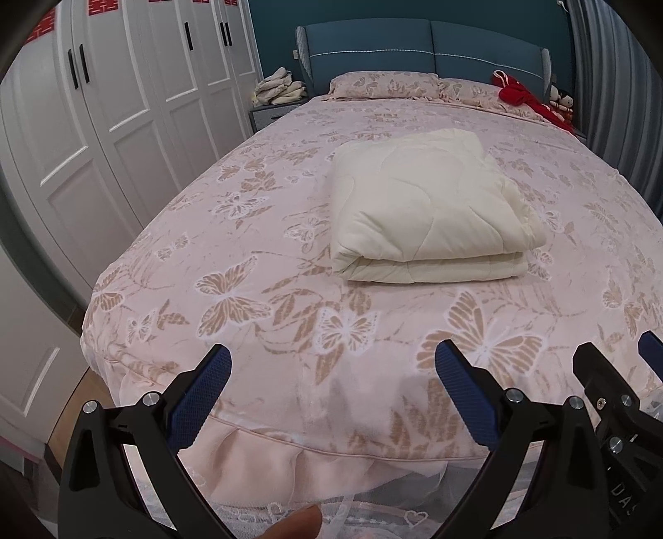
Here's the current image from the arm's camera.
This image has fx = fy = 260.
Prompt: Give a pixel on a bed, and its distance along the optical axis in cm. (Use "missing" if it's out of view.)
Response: 265,265, 34.7 cm

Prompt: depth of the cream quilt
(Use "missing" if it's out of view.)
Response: 24.5 cm.

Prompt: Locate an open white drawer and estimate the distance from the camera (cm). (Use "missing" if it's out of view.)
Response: missing

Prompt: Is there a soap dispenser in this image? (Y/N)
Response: N.

